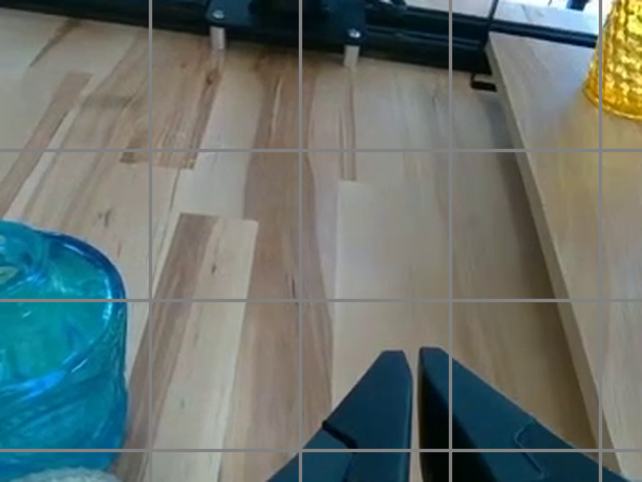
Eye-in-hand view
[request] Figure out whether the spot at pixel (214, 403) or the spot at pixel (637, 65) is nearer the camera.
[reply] The spot at pixel (214, 403) is nearer the lens.
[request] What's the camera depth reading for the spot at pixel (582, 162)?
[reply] About 0.349 m.
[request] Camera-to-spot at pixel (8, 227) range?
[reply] That's 0.189 m.
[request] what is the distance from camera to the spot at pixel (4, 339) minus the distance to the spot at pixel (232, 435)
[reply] I'd say -0.072 m.
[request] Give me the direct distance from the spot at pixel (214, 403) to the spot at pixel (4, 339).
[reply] approx 0.102 m
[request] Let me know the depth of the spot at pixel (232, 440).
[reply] I'd say 0.245 m.
